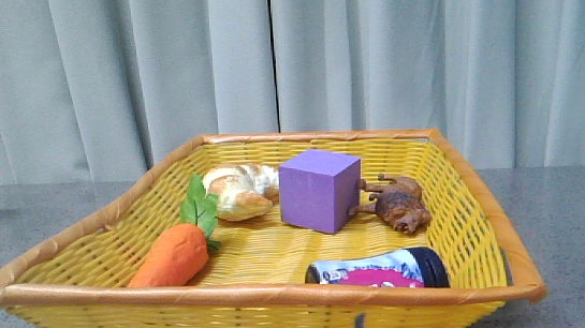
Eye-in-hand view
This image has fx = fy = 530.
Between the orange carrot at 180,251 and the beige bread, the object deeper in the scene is the beige bread.
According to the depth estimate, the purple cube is 48.1 cm from the camera.
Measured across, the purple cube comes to 7.7 cm.
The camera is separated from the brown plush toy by 48.4 cm.
